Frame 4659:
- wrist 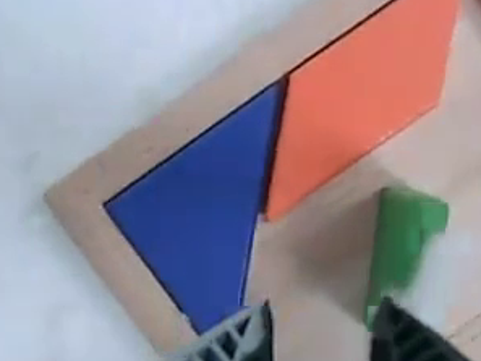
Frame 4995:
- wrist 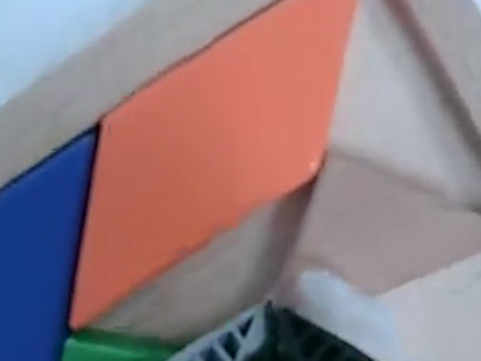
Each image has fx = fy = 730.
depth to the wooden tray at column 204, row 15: 12.2 centimeters.
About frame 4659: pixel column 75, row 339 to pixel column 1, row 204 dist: 3.7 centimeters.
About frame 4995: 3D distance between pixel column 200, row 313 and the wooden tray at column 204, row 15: 5.1 centimeters.
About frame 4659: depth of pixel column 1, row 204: 18.2 centimeters.
